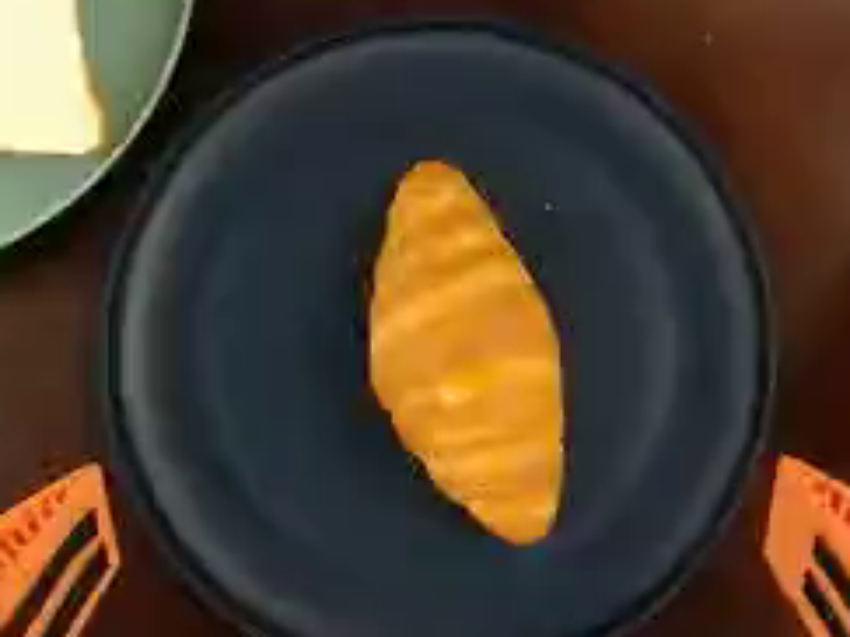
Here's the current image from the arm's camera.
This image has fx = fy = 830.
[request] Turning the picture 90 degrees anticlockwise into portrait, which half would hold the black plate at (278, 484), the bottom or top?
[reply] bottom
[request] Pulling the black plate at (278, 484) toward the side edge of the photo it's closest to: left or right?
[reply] left
